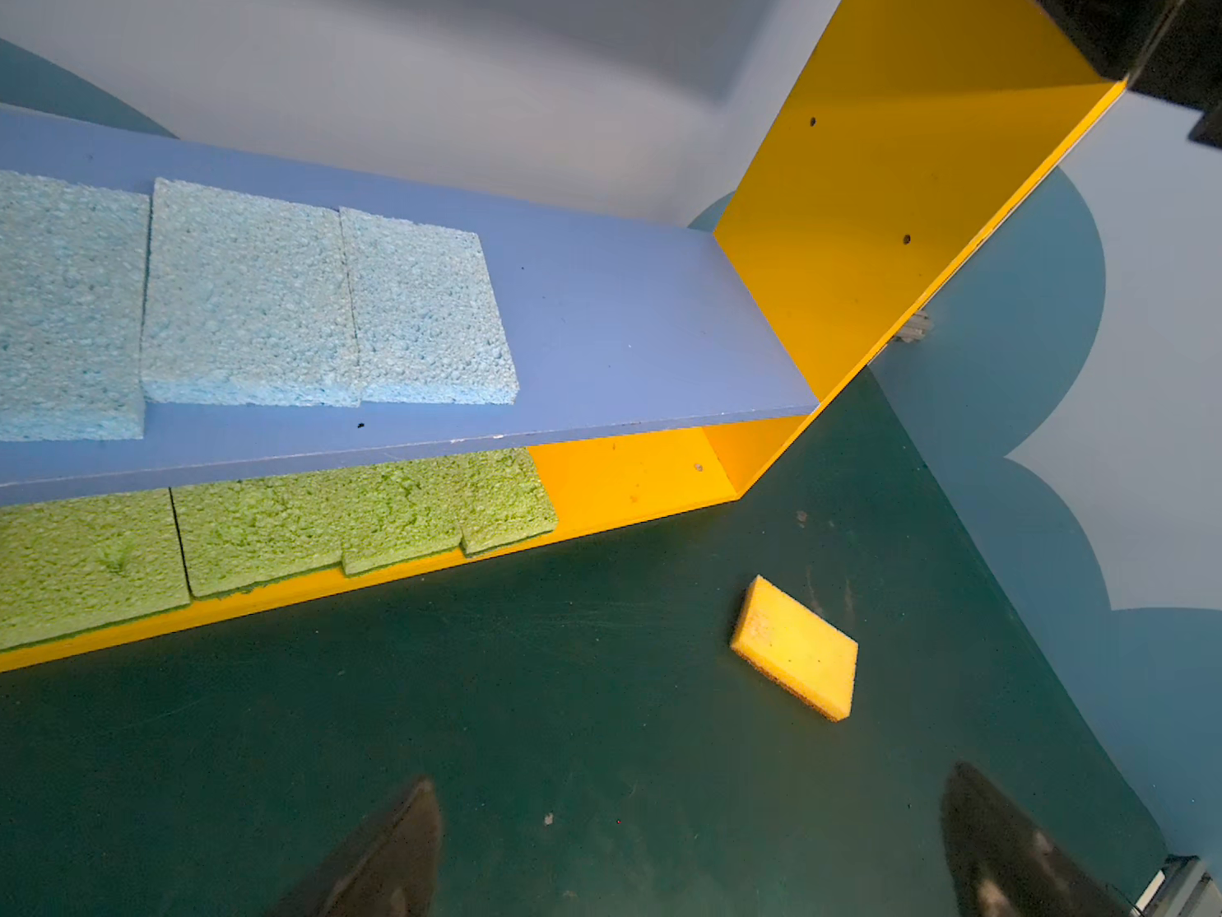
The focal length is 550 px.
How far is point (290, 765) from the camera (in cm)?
29.3
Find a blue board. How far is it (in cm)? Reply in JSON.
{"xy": [643, 342], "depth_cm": 38.6}
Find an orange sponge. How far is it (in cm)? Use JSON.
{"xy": [785, 637], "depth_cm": 48.0}
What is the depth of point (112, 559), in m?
0.278
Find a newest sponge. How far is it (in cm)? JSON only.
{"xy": [28, 249], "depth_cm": 21.2}
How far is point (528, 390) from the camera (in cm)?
31.1
